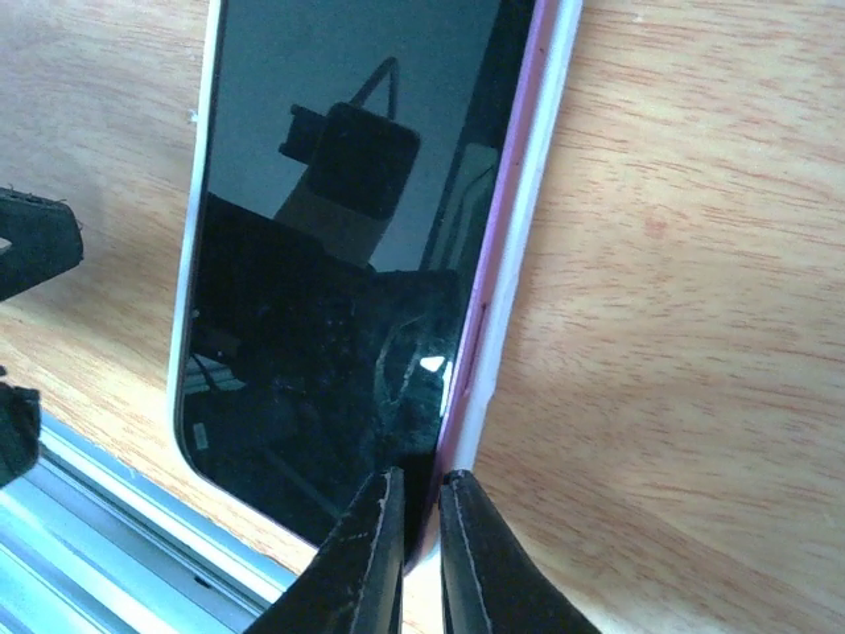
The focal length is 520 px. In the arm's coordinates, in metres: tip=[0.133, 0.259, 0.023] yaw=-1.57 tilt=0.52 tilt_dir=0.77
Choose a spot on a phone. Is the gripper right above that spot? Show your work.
Phone: at (374, 132)
Where the gripper would land: (439, 479)
Offset right in the picture ≈ -0.014 m
Offset up in the picture ≈ 0.068 m
Picture right, in the arm's axes = (cos(yaw), sin(yaw)) = (cos(-1.57), sin(-1.57)) = (0.001, -1.000)
Picture up, in the arm's axes = (-sin(yaw), cos(yaw)) = (1.000, 0.001)
Move = offset right × picture right + offset up × picture up = -0.014 × (0.001, -1.000) + 0.068 × (1.000, 0.001) = (0.068, 0.014) m
New position = tip + move = (0.133, 0.259) + (0.068, 0.014) = (0.201, 0.273) m
Distance to move = √(0.068² + 0.014²) = 0.069 m
Lined up (within 0.02 m)? 0.069 ≥ 0.02, so no
